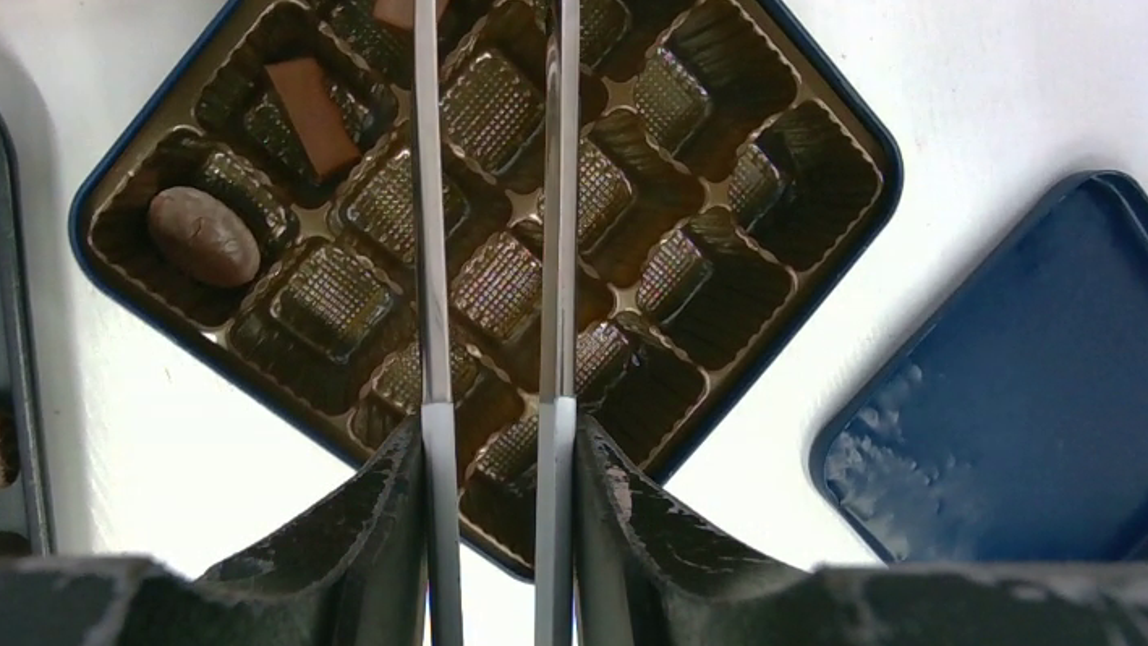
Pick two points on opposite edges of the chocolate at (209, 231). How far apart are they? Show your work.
Physical size ≈ 2.4 cm
Opposite edges: (176, 265), (230, 211)
Apparent size = √((230 - 176)² + (265 - 211)²) = 76 px
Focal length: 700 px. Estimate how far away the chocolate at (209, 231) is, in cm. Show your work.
Distance from the camera = focal length × physical size / apparent size = 700 × 2.4 / 76 = 22.1 cm
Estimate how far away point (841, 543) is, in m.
0.315
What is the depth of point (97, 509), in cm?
24.8
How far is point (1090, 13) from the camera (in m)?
0.280
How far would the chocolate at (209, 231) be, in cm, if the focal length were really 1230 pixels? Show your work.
Distance from the camera = focal length × physical size / apparent size = 1230 × 2.4 / 76 = 38.8 cm
